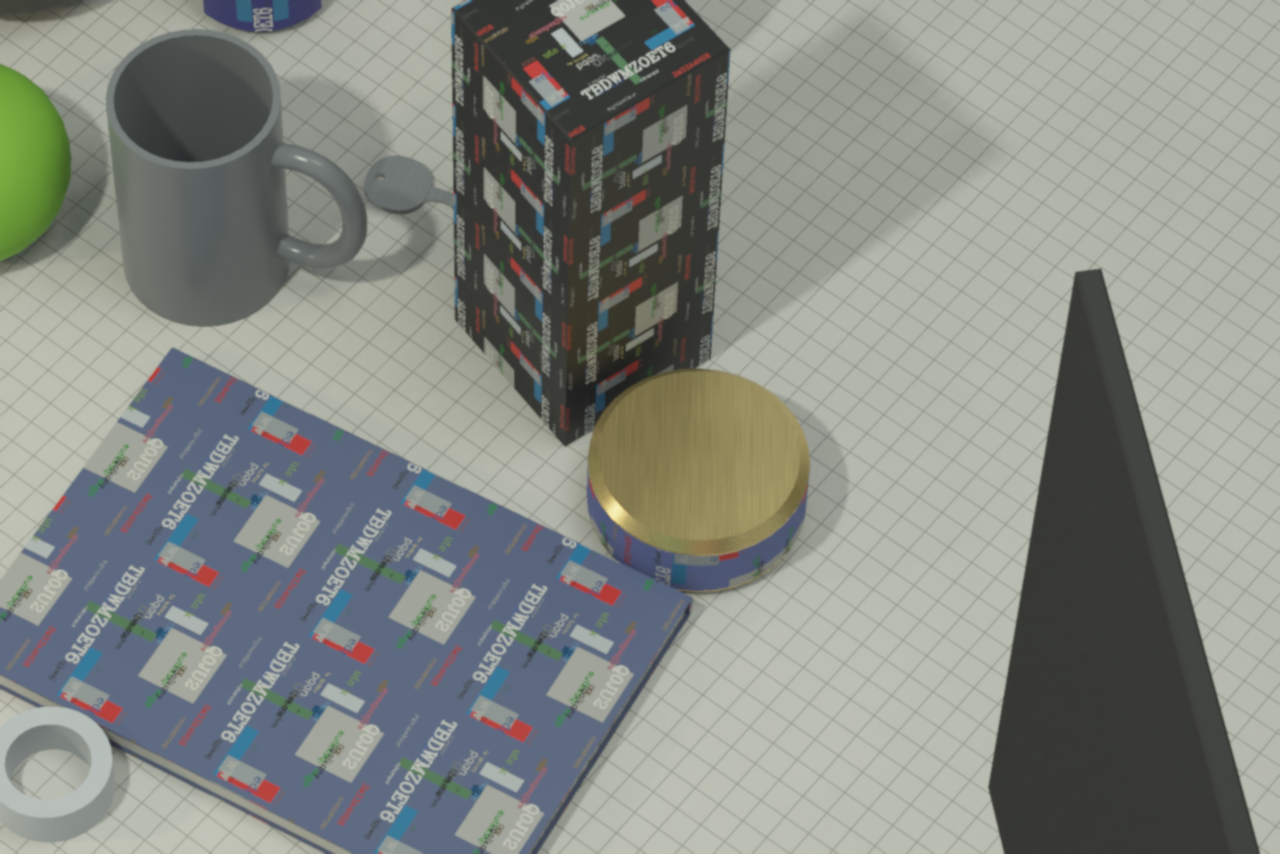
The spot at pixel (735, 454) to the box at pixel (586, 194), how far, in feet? About 0.5 feet.
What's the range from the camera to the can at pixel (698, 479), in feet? About 6.2 feet.
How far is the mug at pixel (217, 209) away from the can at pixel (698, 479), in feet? About 0.7 feet.
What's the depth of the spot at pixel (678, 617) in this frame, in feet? About 6.2 feet.
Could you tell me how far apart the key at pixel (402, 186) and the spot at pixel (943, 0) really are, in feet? About 0.8 feet.
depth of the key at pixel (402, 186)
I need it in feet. About 6.6 feet.
